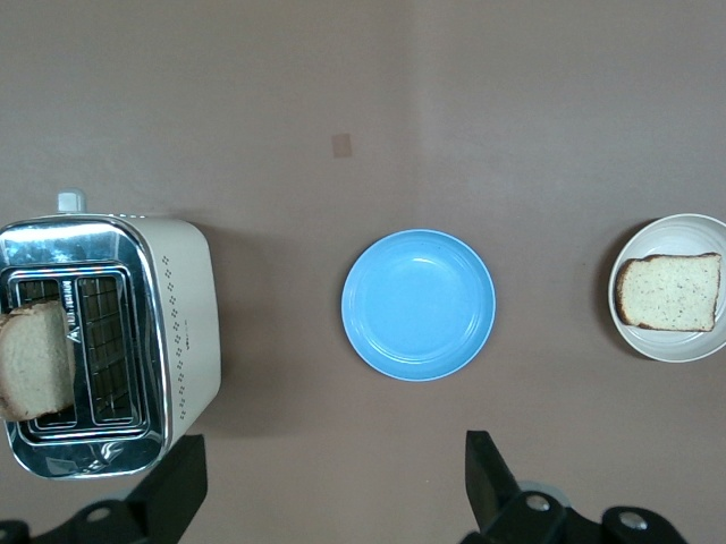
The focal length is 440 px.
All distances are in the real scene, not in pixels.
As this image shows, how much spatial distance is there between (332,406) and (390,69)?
1.469 ft

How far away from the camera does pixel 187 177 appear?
0.560 metres

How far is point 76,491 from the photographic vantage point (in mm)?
601

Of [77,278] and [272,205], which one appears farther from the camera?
[272,205]

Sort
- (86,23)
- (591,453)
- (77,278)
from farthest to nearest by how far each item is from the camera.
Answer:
(591,453), (86,23), (77,278)

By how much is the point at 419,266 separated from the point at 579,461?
364mm

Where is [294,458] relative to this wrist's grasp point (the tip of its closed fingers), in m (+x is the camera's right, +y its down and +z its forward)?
(-0.089, 0.189, 0.441)

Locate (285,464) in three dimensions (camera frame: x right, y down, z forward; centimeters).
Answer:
(-11.2, 25.9, 60.6)

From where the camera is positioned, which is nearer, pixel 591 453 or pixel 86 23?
pixel 86 23

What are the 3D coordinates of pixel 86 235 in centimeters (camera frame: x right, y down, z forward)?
(-24.8, -3.7, 38.6)

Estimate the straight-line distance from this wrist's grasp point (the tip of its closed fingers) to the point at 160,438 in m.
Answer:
0.325

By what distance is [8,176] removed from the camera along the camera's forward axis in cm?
55.3

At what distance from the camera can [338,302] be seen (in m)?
0.584

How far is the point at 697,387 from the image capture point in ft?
2.009

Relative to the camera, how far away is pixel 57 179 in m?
0.555

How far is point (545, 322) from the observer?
59.6cm

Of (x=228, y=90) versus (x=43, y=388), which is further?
(x=228, y=90)

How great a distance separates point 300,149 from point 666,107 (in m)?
0.481

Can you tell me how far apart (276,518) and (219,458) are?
11.8 centimetres

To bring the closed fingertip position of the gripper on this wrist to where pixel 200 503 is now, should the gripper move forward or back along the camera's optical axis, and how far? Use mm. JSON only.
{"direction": "back", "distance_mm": 23}

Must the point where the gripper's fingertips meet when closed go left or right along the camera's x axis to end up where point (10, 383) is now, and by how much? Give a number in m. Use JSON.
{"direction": "left", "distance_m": 0.286}

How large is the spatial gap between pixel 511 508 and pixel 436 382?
19.94 inches

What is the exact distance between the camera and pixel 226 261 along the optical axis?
57.3cm

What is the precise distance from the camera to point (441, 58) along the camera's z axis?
21.79 inches

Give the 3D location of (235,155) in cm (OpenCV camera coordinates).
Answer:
(-16.7, -15.5, 55.9)

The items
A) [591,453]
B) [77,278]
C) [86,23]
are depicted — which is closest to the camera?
[77,278]

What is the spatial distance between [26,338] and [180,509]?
34.4 centimetres
